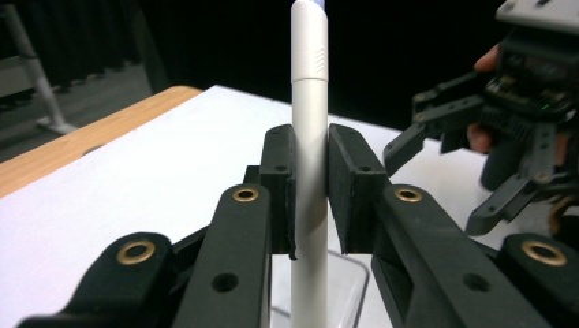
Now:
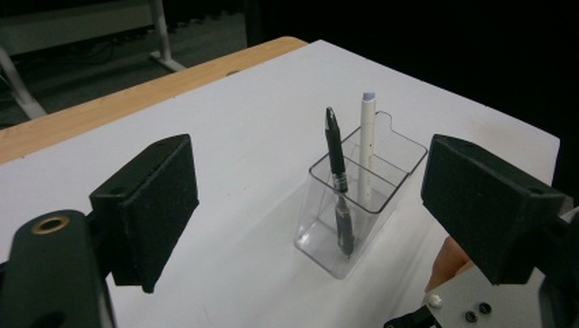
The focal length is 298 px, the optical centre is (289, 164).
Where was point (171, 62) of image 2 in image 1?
[64, 127]
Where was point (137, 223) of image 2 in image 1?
on the gripper
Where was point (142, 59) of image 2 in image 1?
[27, 129]
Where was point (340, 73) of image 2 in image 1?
[242, 124]
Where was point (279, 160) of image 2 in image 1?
hidden
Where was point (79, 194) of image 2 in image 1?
out of view
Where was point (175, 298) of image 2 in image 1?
out of view
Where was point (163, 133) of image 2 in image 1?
out of view
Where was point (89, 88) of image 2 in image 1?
out of view
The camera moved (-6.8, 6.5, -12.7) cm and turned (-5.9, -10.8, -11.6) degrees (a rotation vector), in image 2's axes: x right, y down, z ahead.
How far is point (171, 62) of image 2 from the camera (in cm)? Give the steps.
In image 1: (64, 127)
Lens distortion: small
With the camera's turn undone = (64, 127) rotated by (5.9, 10.8, 11.6) degrees = (151, 66)
Shift in x = 151 − 171 = -20 px
Pixels from centre = 151 − 289 = -138 px
Depth = (focal length × move right − pixels from centre × move ahead) ÷ shift = (298 × (-6.8) − (-138) × (-12.7)) ÷ (-20) = (-2026.4 − 1752.6) ÷ (-20) = -3779 ÷ (-20) = 188.9 cm
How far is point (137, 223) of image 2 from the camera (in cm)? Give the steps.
In image 1: it moves with the camera, so can't triangulate
Depth by eye ≈ 6.8 cm
